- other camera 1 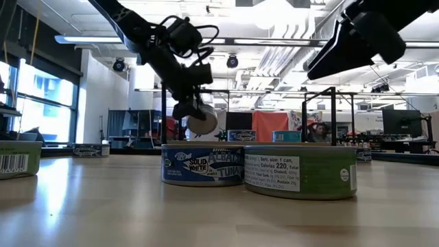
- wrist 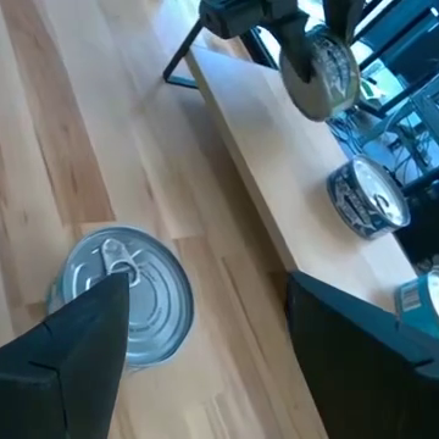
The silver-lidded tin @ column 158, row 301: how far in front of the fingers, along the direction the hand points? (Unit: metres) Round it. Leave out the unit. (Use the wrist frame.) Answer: 0.11
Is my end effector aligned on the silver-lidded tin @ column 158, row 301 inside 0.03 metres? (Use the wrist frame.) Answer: no
